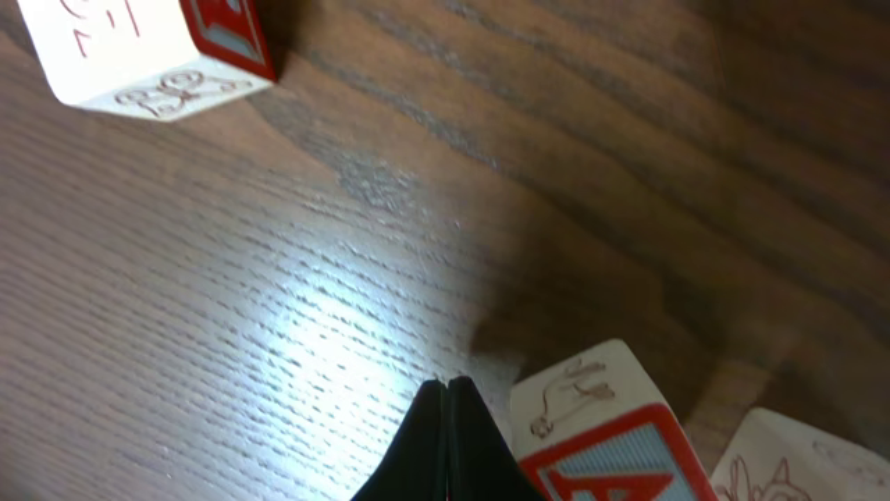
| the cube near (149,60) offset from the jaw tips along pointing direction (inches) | 0.4 |
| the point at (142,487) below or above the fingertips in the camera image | below |
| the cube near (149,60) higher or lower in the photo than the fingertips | higher |
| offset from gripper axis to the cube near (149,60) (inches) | 1.9 left, 2.7 up |
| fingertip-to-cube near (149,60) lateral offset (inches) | 1.9 left |
